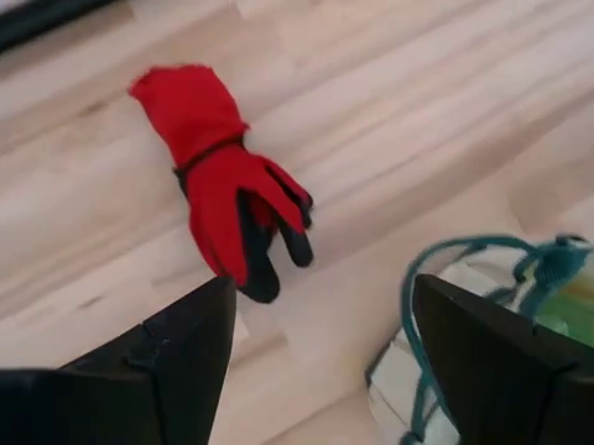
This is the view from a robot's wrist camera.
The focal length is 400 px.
sensor-to-spot at pixel <160, 216> distance:
13.1 inches
the spot at pixel <542, 25> depth beyond the spot at pixel <175, 403>:
12.1 inches
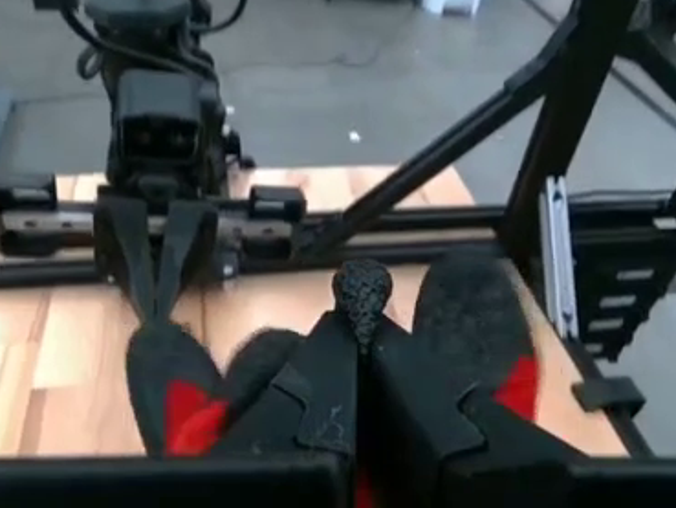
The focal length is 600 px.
sensor-to-spot at pixel <213, 277> distance:
22.6 inches
the spot at pixel <468, 87> depth beyond the spot at pixel <79, 171>:
34.1 inches
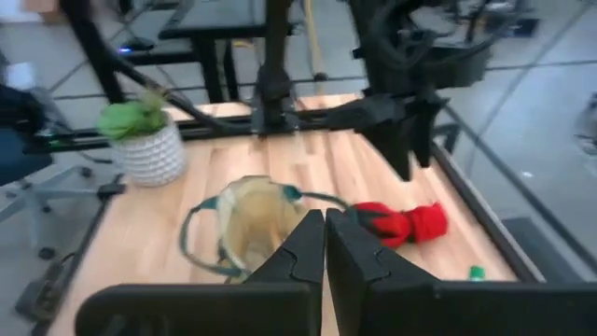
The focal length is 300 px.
sensor-to-spot at pixel <194, 217> distance:
23.3 inches
the spot at pixel <176, 120> depth beyond the spot at pixel <429, 169>:
5.9 inches
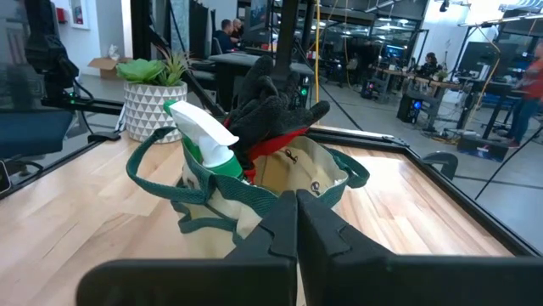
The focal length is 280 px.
sensor-to-spot at pixel <421, 243> distance:
15.5 inches
the spot at pixel <372, 93> depth beyond the spot at pixel <304, 42>:
184.7 inches
